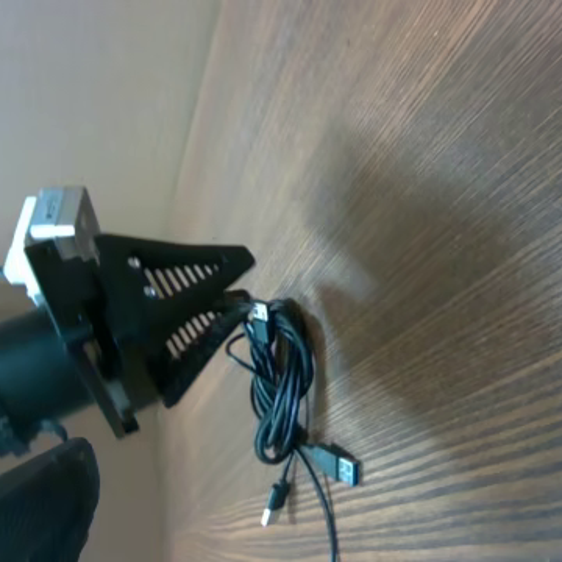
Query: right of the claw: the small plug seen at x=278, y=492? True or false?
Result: False
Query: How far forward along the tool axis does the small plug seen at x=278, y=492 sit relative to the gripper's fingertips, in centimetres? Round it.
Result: About 19 cm
